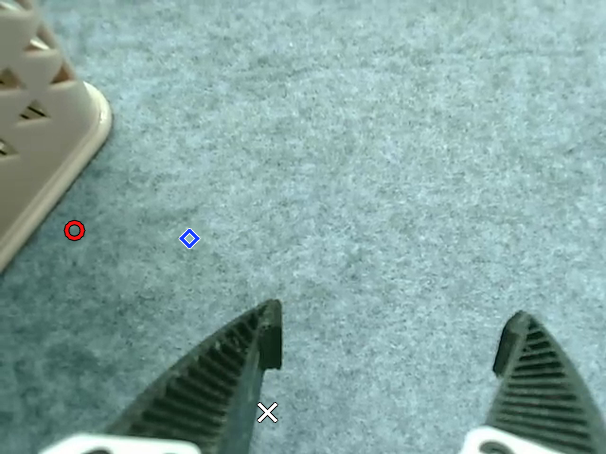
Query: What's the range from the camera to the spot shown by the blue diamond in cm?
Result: Around 16.7 cm.
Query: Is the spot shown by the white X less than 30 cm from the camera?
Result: Yes.
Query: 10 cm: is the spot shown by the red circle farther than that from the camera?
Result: Yes.
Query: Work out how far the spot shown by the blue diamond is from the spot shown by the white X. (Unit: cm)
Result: Around 7.1 cm.
